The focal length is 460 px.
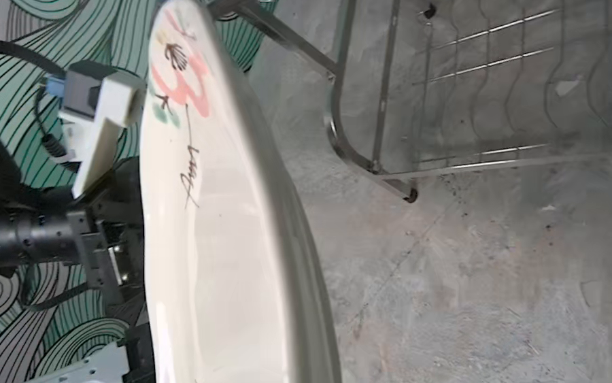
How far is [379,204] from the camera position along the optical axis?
545 mm

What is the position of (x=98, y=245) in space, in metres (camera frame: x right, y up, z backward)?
(-0.137, -0.034, -0.313)

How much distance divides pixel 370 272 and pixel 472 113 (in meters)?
0.200

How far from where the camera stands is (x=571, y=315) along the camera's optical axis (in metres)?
0.374

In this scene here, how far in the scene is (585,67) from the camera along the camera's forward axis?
0.419m

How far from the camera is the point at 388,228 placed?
0.525 metres

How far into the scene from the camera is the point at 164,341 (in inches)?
8.38

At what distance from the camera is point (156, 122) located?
0.649ft

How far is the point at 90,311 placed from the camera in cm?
82.8

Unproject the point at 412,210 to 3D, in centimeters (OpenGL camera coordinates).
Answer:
(12.0, -1.9, -51.0)

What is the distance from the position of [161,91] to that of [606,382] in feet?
1.224

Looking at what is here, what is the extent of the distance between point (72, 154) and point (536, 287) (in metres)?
0.390

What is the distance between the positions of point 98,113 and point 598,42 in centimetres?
43.5

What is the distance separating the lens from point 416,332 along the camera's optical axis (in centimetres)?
46.7

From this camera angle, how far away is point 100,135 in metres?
0.332

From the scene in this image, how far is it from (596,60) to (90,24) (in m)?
0.690

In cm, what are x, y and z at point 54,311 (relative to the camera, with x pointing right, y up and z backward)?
(-42.0, -18.8, -78.9)

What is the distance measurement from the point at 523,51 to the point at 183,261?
0.422m
